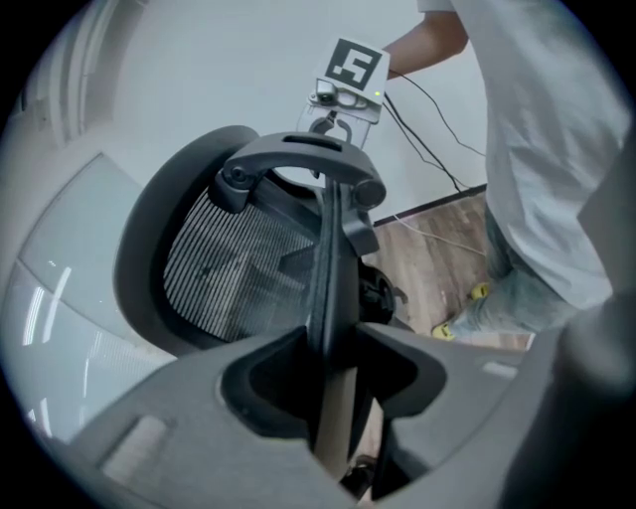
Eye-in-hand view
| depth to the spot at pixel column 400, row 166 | 86 cm. |
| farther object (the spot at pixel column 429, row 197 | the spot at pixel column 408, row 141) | The spot at pixel column 429, row 197. |
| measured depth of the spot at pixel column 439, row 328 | 65 cm. |
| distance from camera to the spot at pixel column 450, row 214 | 93 cm. |
